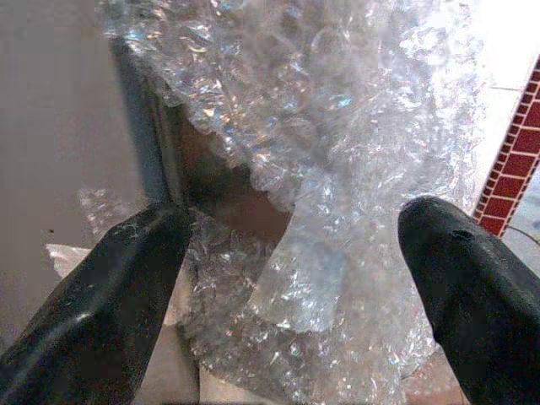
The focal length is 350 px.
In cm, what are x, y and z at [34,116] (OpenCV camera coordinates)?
(-7.7, -2.8, 11.2)

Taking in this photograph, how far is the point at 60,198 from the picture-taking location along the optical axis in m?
0.128

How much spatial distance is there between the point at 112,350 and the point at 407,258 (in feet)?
0.245

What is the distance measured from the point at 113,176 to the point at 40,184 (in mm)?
36

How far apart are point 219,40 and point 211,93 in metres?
0.013

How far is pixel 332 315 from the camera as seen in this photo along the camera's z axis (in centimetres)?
12.1

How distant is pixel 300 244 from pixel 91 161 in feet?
0.243

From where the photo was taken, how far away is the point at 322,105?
3.78 inches

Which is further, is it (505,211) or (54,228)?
(505,211)

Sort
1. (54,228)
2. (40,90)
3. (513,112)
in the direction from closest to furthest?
1. (40,90)
2. (54,228)
3. (513,112)

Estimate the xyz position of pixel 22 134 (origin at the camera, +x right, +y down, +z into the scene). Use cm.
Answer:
(-8.5, -2.3, 11.7)

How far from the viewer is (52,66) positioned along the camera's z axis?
100 millimetres

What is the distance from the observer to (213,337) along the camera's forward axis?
15.3cm

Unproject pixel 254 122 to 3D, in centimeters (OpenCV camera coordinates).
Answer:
(-0.4, -2.2, 9.6)

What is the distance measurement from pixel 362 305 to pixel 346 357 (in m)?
0.026

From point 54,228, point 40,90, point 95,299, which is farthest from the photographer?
point 54,228

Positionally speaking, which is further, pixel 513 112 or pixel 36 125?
pixel 513 112

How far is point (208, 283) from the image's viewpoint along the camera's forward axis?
0.438 ft

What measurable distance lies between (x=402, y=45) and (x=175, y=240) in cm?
7.8

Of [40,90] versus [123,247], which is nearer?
[123,247]

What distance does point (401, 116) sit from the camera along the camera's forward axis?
0.105 meters

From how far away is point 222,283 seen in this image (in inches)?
5.18

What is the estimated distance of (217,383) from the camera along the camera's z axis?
16.8cm
